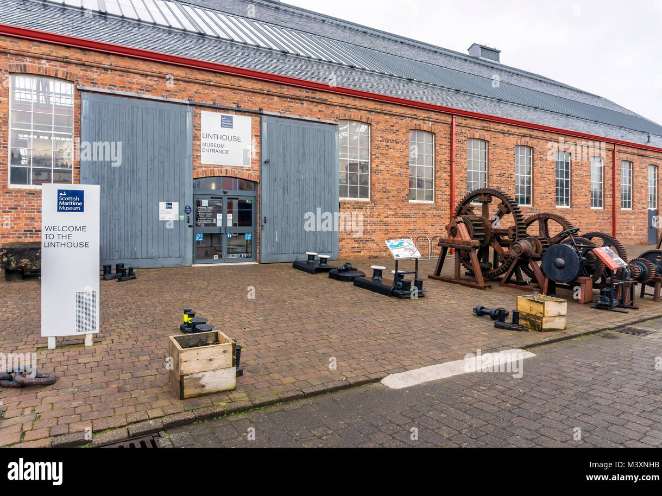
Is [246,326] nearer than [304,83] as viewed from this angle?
Yes

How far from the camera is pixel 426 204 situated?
16464mm

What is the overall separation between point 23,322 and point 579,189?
2263cm

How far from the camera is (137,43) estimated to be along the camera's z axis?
38.9ft

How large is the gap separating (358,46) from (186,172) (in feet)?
39.2

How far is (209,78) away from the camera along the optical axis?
1237cm

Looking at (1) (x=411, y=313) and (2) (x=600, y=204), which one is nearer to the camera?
(1) (x=411, y=313)

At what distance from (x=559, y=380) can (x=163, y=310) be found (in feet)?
19.3

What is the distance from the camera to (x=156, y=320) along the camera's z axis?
21.4 ft

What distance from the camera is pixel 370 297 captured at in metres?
8.83

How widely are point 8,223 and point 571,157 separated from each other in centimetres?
2241

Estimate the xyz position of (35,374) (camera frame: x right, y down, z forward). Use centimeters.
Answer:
(-286, 122, 416)

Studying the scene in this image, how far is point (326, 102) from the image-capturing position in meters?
14.4

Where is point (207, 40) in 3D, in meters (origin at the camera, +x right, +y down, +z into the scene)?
(-3.71, -6.23, 12.94)

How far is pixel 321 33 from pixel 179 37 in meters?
12.5

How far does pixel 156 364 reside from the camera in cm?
468

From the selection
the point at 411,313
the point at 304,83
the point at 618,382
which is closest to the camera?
the point at 618,382

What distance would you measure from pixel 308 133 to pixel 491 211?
9.15m

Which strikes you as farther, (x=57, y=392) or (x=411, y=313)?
(x=411, y=313)

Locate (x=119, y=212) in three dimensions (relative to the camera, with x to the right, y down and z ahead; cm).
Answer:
(-556, -92, 1133)

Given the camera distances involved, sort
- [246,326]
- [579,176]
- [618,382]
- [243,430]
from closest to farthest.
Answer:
[243,430]
[618,382]
[246,326]
[579,176]

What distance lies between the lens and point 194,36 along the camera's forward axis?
12758 mm

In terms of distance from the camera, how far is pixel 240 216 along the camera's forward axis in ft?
42.9
